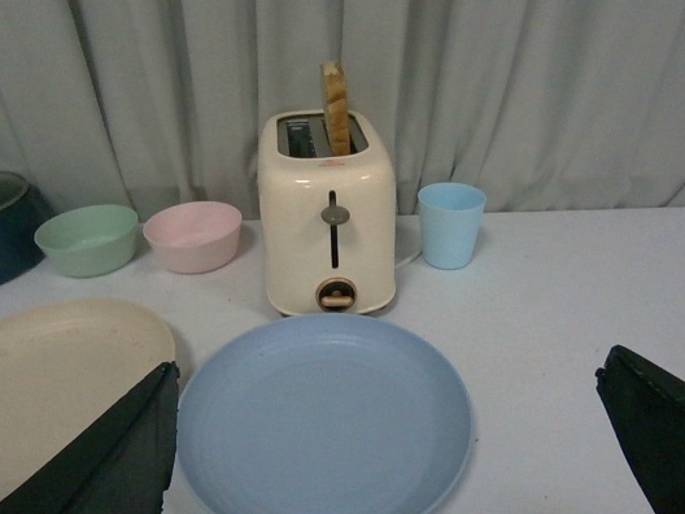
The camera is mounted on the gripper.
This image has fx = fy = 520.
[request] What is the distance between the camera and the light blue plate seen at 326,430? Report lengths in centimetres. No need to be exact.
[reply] 41 cm
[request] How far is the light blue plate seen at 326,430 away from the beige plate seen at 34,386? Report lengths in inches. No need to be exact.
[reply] 11 in
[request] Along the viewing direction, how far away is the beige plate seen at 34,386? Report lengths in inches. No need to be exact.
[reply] 18 in
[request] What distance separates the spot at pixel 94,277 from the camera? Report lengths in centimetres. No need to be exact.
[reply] 61 cm
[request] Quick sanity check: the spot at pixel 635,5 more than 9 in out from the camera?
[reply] yes
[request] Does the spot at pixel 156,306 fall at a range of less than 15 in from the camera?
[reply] no
